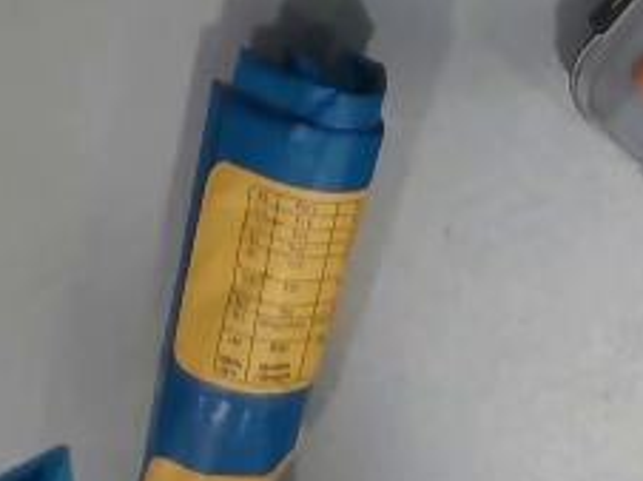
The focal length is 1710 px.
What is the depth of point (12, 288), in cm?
40.5
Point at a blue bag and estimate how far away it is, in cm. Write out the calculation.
Position in the image: (251, 323)
Endpoints: (168, 326), (320, 363)
Span in the image = sqrt((320 - 168)^2 + (363 - 326)^2) = 156 px
Real span: about 3.5 cm
Depth = focal length * real span / span in the image = 1710 * 3.5 / 156 = 38.4 cm
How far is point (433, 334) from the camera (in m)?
0.412
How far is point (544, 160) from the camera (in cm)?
39.3
